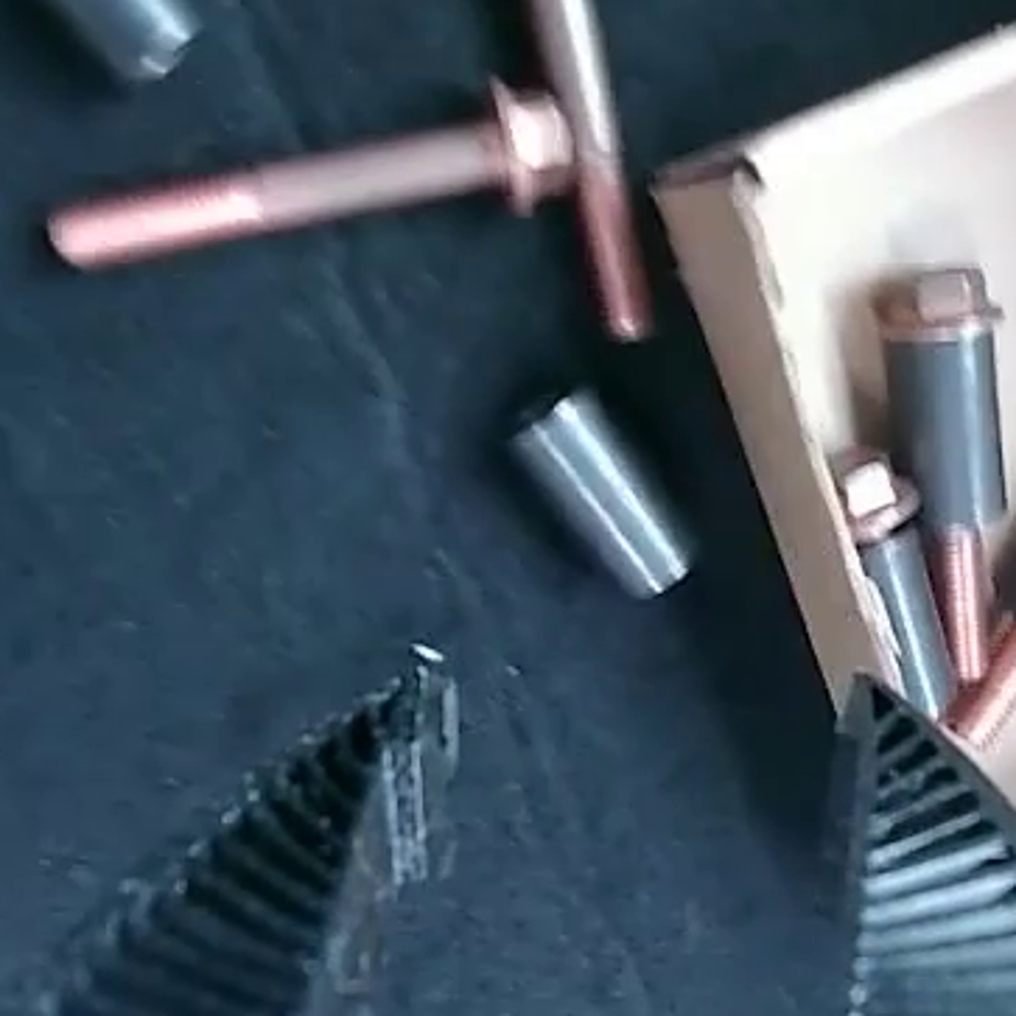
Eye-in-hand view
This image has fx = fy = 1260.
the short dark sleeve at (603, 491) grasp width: 0.6 inches.
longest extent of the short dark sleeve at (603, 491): 1.5 inches.
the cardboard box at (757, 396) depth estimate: 8.1 inches.
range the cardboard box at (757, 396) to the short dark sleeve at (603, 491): 1.2 inches.
